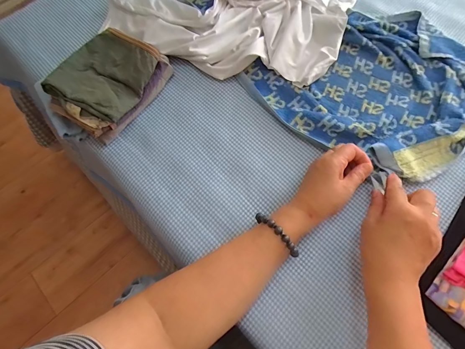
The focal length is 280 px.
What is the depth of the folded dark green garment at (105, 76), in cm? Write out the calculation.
Endpoints: (65, 59), (138, 102)
Real span ≈ 13.2 cm
Apparent span = √((138 - 65)² + (102 - 59)²) = 85 px
Distance from the camera = focal length × real span / apparent span = 280 × 13.2 / 85 = 43.5 cm
